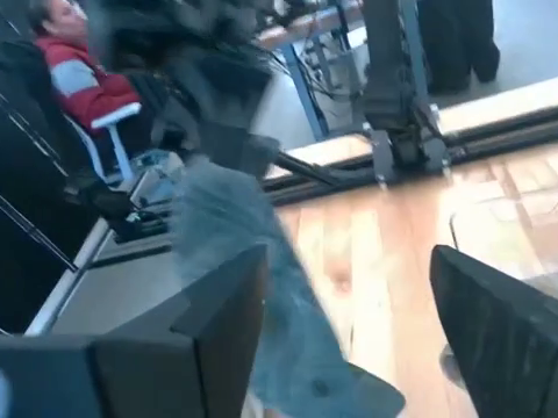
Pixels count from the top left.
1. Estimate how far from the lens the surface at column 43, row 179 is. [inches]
About 96.4 inches.
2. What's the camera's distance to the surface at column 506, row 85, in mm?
About 2228 millimetres.
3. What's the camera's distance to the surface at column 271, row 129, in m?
About 2.903 metres.
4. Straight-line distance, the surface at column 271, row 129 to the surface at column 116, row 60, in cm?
About 269.0 centimetres.
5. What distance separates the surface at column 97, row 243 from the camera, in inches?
About 106.1 inches.
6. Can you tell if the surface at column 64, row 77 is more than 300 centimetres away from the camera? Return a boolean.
False
